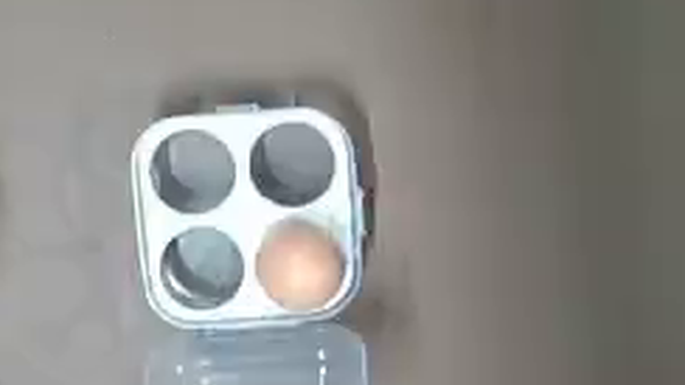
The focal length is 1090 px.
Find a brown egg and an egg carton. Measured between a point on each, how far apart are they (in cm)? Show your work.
Brown egg: pixel (298, 257), depth ≈ 50.7 cm
Egg carton: pixel (223, 172), depth ≈ 52.5 cm
Gap in the image plane ≈ 5.5 cm
Depth gap = 52.5 - 50.7 = 1.8 cm
Distance = sqrt(gap in the image plane^2 + depth gap^2) = sqrt(5.5^2 + 1.8^2) = 5.8 cm
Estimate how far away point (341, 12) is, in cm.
51.9
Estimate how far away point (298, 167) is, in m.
0.526
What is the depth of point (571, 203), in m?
0.536
